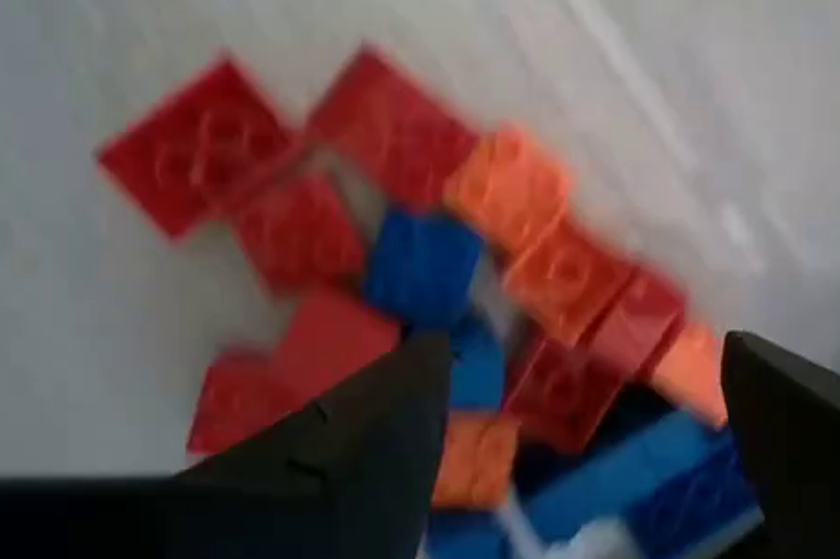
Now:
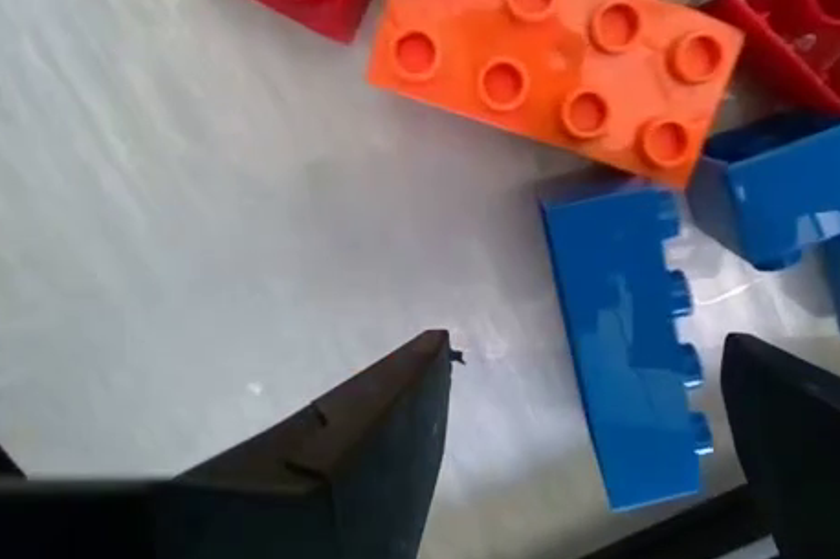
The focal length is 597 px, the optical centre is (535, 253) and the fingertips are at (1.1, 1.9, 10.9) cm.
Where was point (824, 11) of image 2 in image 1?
[554, 406]
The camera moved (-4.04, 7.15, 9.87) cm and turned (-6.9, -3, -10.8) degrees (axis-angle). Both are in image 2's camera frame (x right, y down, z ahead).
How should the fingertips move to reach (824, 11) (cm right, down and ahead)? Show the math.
Same point in image 1: (554, 406)
Lens distortion: small
With the camera's turn undone = (554, 406) rotated by (6.9, 3, 10.8) degrees = (563, 336)
Parallax in y = 336 - 11 = 325 px
Pixels from centre = 336 - 253 = 83 px
Depth = (focal length * move down - pixels from centre * move ahead) / parallax = (597 * 7.15 - 83 * 9.87) / 325 = (4268.55 - 819.21) / 325 = 3449.34 / 325 = 10.6 cm
Right of the camera = (x - centre x) * depth / focal length = (824 - 535) * 10.6 / 597 = 5.1 cm
Down from the camera = (y - centre y) * depth / focal length = (11 - 253) * 10.6 / 597 = -4.3 cm
Offset = (right, down, depth) - fingertips = (5.1, -4.3, 10.6) - (1.1, 1.9, 10.9) = (4.0, -6.2, -0.3) cm
Would the fingertips close on that exact spot? no
